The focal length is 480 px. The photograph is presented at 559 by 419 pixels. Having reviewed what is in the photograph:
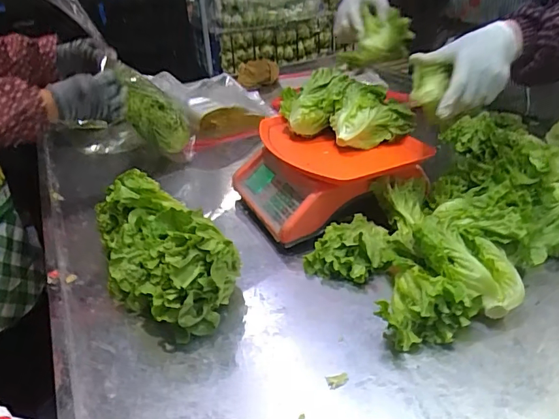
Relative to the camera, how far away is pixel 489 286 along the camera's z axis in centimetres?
62.2

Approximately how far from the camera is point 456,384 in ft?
1.847

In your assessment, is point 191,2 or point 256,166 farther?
point 191,2

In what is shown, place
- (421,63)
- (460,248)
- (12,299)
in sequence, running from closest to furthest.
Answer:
(460,248), (421,63), (12,299)

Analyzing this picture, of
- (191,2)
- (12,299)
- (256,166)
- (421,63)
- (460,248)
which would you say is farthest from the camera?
(191,2)

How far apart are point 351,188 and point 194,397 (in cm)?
39.9

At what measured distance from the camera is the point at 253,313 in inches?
27.20

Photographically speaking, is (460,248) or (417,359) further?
(460,248)

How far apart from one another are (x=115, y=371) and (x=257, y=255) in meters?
0.296

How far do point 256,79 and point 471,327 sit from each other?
1227 mm

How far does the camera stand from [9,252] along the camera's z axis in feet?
3.544

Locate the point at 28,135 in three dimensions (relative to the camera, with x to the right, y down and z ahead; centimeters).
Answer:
(-43.4, -12.8, 82.4)

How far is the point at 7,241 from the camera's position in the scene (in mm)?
1076

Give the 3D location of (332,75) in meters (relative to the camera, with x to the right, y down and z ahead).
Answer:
(0.100, -0.255, 0.915)

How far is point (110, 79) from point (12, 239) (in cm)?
46.9

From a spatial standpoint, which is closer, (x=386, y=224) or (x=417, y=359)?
(x=417, y=359)

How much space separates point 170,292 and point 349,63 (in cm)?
55.1

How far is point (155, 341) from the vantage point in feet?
2.099

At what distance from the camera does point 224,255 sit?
0.641 m

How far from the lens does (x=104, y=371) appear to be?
23.64 inches

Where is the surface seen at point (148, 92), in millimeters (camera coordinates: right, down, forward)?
(-286, -256, 1046)

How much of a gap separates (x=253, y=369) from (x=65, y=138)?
105.9cm

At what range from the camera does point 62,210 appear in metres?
0.965
